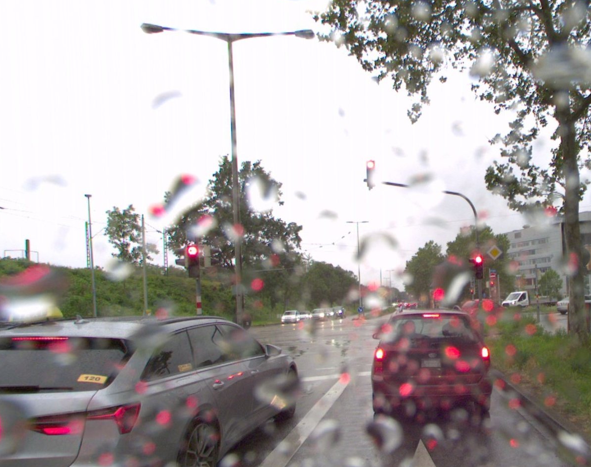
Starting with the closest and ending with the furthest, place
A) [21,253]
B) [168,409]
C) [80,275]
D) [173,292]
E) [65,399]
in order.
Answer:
1. [65,399]
2. [168,409]
3. [21,253]
4. [80,275]
5. [173,292]

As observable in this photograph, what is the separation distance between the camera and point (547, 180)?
6.56 meters

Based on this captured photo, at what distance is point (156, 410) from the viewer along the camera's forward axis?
3.37 metres

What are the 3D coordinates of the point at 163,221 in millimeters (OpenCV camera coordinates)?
(-16413, -1213, 70606)

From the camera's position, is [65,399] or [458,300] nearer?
[65,399]

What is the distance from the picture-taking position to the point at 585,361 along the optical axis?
24.6ft

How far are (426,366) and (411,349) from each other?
291 millimetres

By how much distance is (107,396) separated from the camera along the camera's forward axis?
10.7 feet

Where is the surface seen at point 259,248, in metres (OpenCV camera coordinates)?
(-3.75, 2.08, 62.29)

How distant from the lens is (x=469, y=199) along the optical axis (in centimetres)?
1620

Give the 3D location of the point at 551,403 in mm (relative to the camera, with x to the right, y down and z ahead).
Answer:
(3480, 2259, 5759)

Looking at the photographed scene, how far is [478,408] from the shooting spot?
548 cm

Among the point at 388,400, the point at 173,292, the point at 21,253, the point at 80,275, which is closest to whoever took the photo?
the point at 388,400

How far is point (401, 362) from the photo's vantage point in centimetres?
588

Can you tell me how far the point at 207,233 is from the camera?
63.0 metres

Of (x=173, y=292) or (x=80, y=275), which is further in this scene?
(x=173, y=292)

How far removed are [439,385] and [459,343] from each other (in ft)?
1.92

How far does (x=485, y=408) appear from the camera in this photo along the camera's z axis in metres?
5.50

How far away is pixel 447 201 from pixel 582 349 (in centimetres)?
943

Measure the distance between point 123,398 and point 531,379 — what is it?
6761mm

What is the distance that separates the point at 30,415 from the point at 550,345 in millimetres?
10093

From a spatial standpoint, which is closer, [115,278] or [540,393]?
[540,393]

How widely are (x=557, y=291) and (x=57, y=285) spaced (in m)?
42.9
